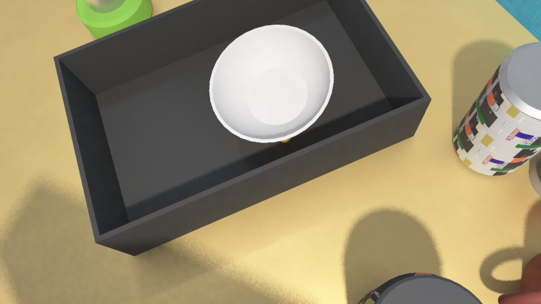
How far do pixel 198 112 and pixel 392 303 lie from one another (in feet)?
0.95

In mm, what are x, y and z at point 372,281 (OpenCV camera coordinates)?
(90, 116, 367)

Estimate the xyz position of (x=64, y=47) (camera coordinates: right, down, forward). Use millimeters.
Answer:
(-255, -130, 512)

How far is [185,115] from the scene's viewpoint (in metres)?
0.45

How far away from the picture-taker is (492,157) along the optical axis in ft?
1.16

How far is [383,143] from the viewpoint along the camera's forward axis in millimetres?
398

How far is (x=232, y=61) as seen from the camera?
40.5cm

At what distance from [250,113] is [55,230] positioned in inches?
9.18

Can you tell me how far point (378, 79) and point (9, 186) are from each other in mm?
411

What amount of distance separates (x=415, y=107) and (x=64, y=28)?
0.44m

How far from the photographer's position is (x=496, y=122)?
31.7 cm

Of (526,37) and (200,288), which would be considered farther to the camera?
(526,37)

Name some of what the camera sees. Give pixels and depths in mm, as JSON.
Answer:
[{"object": "bowl", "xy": [271, 83], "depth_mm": 414}, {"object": "can", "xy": [505, 116], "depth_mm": 304}]

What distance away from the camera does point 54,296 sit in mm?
396

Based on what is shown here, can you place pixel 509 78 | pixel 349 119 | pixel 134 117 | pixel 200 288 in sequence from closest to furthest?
1. pixel 509 78
2. pixel 200 288
3. pixel 349 119
4. pixel 134 117

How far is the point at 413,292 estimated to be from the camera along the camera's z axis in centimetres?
23.9

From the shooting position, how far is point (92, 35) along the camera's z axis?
0.51 meters

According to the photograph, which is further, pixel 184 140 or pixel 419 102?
pixel 184 140
